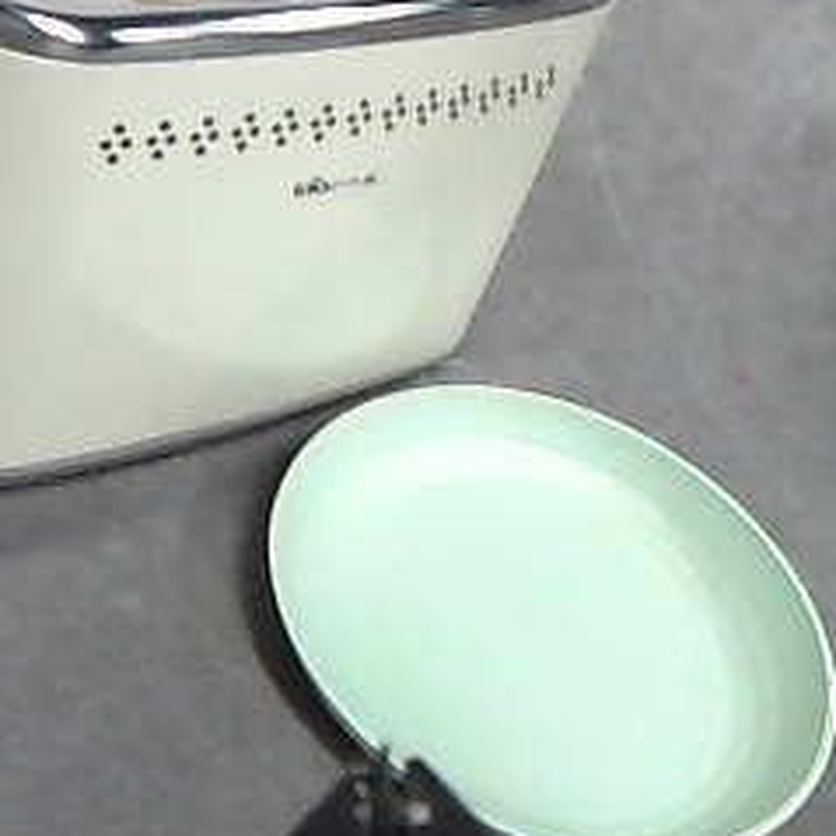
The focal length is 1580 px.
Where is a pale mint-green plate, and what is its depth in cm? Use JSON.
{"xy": [529, 603], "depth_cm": 54.4}
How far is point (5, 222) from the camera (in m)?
0.42
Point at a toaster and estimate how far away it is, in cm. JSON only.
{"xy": [96, 208], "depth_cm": 42.6}
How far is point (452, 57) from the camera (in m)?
0.47
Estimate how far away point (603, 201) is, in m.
0.76
